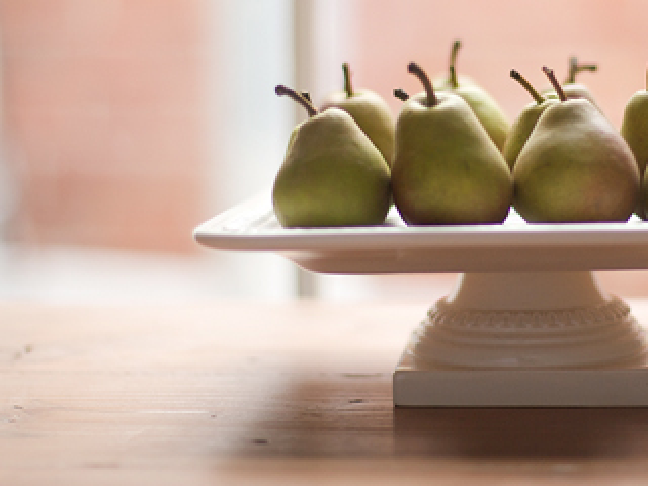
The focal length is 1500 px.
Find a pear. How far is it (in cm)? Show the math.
Pixel: (446, 163)
Endpoints: (410, 65), (474, 223)
Size in pixels = sqrt((474 - 410)^2 + (223 - 65)^2) = 170 px
True size ≈ 8.6 cm
Distance = focal length * true size / size in pixels = 1500 * 8.6 / 170 = 75.9 cm
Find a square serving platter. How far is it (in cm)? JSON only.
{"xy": [529, 237], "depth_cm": 70.0}
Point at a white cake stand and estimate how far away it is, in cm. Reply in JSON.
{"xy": [529, 294], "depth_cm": 78.1}
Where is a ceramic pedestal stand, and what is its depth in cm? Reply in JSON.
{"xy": [529, 347], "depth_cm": 76.6}
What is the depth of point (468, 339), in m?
0.775
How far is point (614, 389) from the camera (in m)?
0.759
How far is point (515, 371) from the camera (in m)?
0.759
